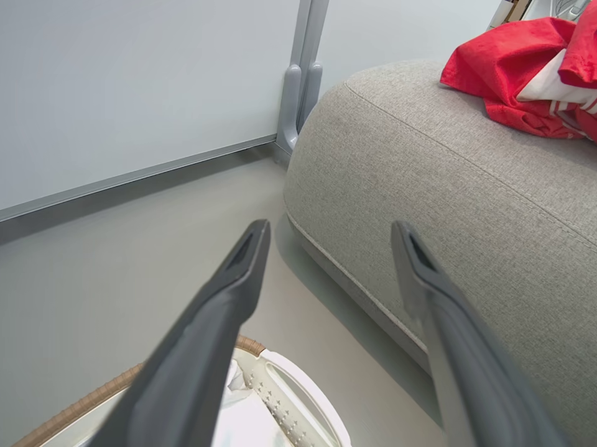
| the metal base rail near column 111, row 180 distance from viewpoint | 20.3 in |
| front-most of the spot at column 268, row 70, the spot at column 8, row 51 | the spot at column 8, row 51 |
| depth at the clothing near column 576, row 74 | 8.9 in |
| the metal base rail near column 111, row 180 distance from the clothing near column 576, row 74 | 24.3 in |
